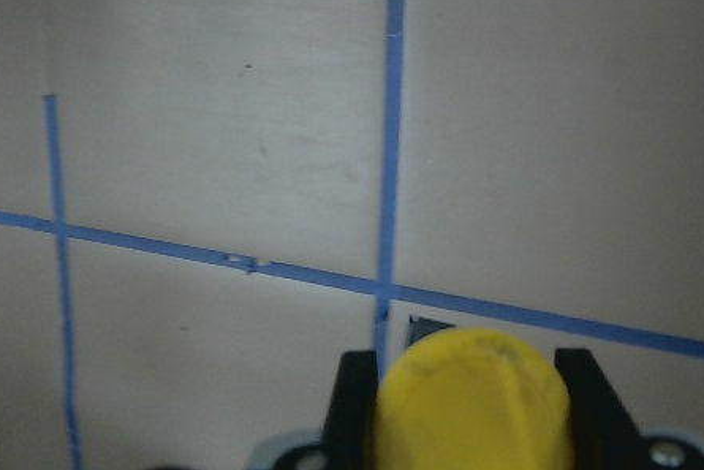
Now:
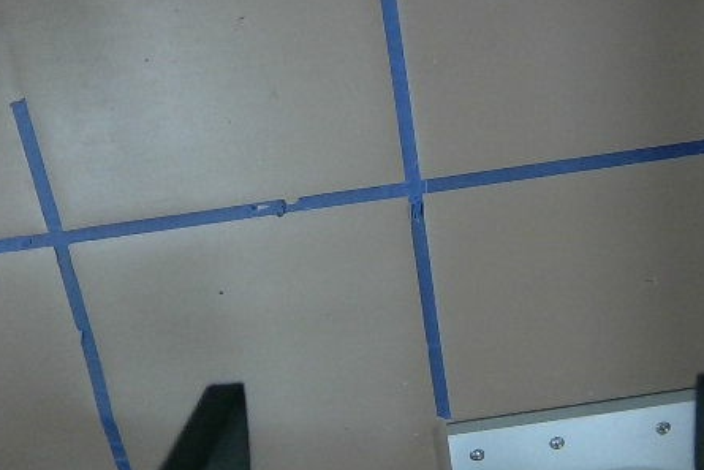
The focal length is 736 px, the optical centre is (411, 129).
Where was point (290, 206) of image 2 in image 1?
[260, 267]
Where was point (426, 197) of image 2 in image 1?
[394, 303]
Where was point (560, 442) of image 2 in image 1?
out of view
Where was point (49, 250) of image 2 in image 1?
[52, 237]
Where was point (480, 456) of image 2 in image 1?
out of view
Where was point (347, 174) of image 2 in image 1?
[320, 254]
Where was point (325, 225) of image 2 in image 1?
[290, 298]
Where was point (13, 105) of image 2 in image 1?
[44, 97]
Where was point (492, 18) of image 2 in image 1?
[503, 131]
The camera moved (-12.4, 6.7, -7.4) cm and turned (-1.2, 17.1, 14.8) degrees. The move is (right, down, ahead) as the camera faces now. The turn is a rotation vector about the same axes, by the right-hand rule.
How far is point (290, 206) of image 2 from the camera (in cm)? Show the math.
Match in image 1: (260, 267)
Lens distortion: small
Without the rotation = (260, 267) rotated by (1.2, -17.1, -14.8) degrees = (57, 333)
Disparity in x = 57 − 290 = -233 px
Pixels from centre = 57 − 411 = -354 px
Depth = (focal length × move right − pixels from centre × move ahead) / disparity = (736 × (-12.4) − (-354) × (-7.4)) / (-233) = (-9126.4 − 2619.6) / (-233) = -11746 / (-233) = 50.4 cm
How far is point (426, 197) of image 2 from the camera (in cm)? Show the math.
Match in image 1: (394, 303)
Lens distortion: small
Without the rotation = (394, 303) rotated by (1.2, -17.1, -14.8) degrees = (215, 322)
Disparity in x = 215 − 426 = -211 px
Pixels from centre = 215 − 411 = -196 px
Depth = (focal length × move right − pixels from centre × move ahead) / disparity = (736 × (-12.4) − (-196) × (-7.4)) / (-211) = (-9126.4 − 1450.4) / (-211) = -10576.8 / (-211) = 50.1 cm
